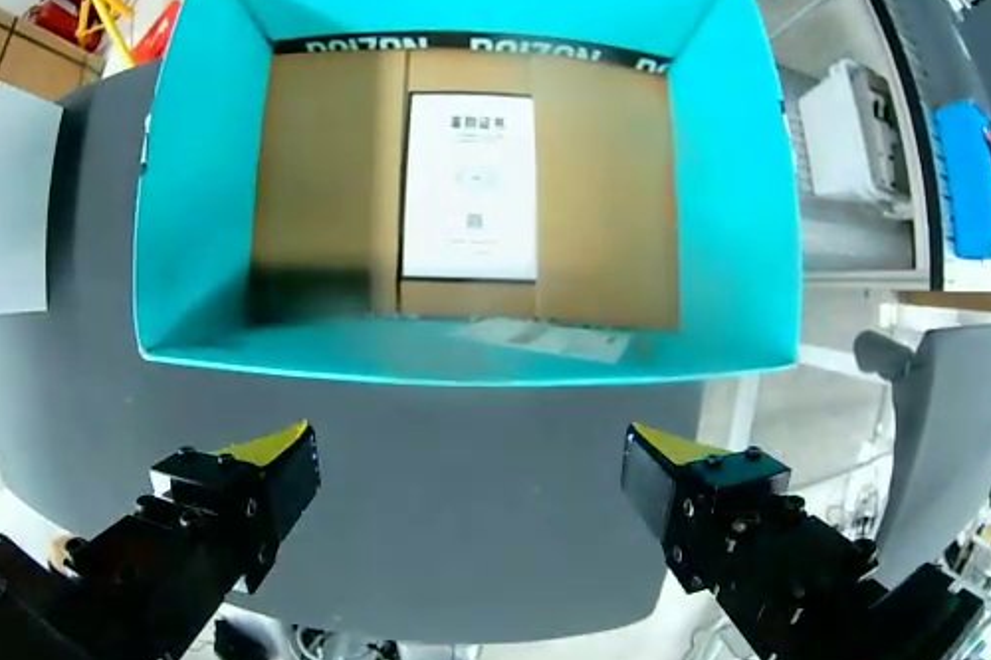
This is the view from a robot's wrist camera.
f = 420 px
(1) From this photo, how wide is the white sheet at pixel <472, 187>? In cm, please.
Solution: 11.1 cm or so.
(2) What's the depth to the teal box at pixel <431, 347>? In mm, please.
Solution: It's roughly 236 mm from the lens.
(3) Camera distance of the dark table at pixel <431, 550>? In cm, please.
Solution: It's about 35.2 cm away.
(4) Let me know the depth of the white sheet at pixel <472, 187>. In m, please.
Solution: It's 0.347 m away.
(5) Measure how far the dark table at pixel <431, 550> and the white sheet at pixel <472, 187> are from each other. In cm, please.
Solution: About 34.5 cm apart.
